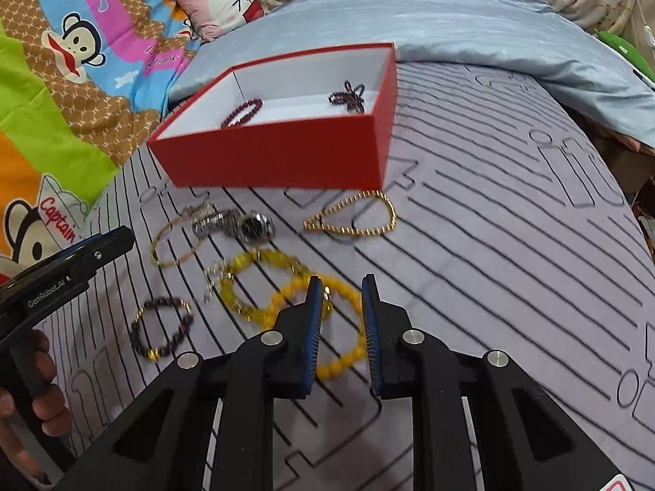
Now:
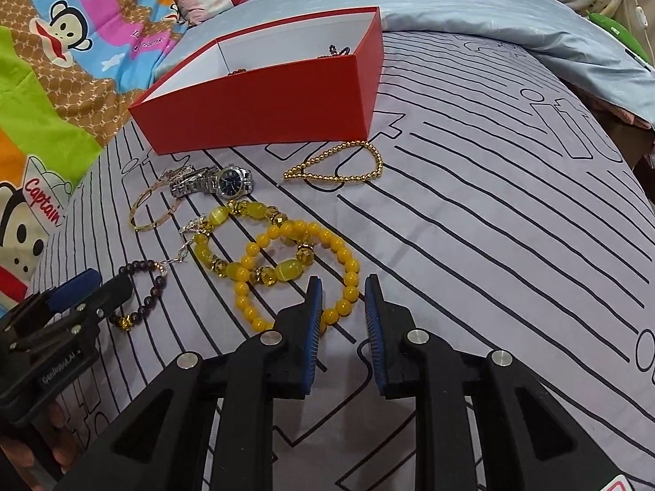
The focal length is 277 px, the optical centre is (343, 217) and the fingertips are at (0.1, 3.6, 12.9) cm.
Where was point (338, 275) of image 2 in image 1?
[354, 324]
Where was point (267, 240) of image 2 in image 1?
[291, 291]
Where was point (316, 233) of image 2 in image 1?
[336, 286]
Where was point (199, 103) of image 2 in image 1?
[218, 146]
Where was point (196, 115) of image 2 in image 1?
[215, 156]
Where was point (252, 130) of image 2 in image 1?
[270, 174]
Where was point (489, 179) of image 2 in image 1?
[494, 233]
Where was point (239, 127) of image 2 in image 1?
[257, 170]
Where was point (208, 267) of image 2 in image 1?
[235, 310]
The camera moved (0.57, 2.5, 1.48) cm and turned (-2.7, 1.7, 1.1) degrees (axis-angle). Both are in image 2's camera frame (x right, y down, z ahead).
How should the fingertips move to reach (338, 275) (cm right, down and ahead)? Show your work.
Match in image 1: (354, 324)
Lens distortion: too large to triangulate
Depth by eye ≈ 13.8 cm
Right of the camera = (x - centre x) * depth / focal length = (338 - 343) * 13.8 / 277 = -0.2 cm
Down from the camera = (y - centre y) * depth / focal length = (275 - 217) * 13.8 / 277 = 2.9 cm
From the fingertips = (right, down, depth) - fingertips = (-0.2, 2.9, 13.8) - (0.1, 3.6, 12.9) = (-0.3, -0.7, 0.9) cm
Would the fingertips close on that exact spot? maybe
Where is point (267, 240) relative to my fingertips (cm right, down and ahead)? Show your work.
Match in image 1: (291, 291)
Lens distortion: small
Corrected for the turn = (291, 291) rotated by (2.7, -1.7, -1.1) degrees = (284, 279)
Shift in y = 279 - 240 = 39 px
Pixels from centre = 279 - 217 = 62 px
Depth = (focal length * move down - pixels from centre * move ahead) / shift = (277 * 2.5 - 62 * 1.48) / 39 = (692.5 - 91.76) / 39 = 600.74 / 39 = 15.4 cm
Right of the camera = (x - centre x) * depth / focal length = (267 - 343) * 15.4 / 277 = -4.2 cm
Down from the camera = (y - centre y) * depth / focal length = (240 - 217) * 15.4 / 277 = 1.3 cm
From the fingertips = (right, down, depth) - fingertips = (-4.2, 1.3, 15.4) - (0.1, 3.6, 12.9) = (-4.3, -2.3, 2.5) cm
Would the fingertips close on that exact spot? no
